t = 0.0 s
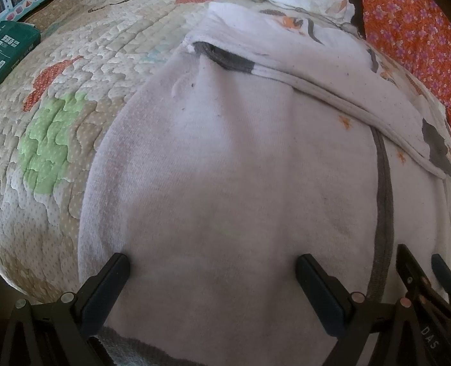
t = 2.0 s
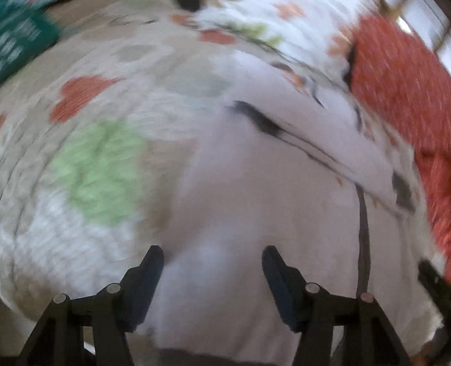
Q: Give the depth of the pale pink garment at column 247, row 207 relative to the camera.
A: That's 157 millimeters.
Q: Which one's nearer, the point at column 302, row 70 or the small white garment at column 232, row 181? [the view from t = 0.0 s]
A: Looks like the small white garment at column 232, row 181.
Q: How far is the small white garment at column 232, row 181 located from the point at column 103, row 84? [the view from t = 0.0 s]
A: They're about 153 millimeters apart.
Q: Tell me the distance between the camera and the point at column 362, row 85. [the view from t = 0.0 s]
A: Approximately 164 millimeters.
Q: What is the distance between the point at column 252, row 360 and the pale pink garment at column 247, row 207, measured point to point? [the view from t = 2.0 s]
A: Estimated: 123 millimeters.
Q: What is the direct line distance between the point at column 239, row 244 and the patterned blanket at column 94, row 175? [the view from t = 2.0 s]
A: I'd say 124 millimeters.
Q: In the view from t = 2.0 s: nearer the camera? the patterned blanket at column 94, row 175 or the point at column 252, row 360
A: The nearer one is the point at column 252, row 360.
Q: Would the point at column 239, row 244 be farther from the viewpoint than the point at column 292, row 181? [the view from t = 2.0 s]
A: No.
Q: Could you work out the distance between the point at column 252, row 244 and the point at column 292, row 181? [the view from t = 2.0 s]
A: I get 83 millimeters.
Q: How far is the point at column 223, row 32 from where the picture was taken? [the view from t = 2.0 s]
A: 363 millimeters from the camera.
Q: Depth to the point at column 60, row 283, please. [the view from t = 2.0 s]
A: It's about 89 millimeters away.
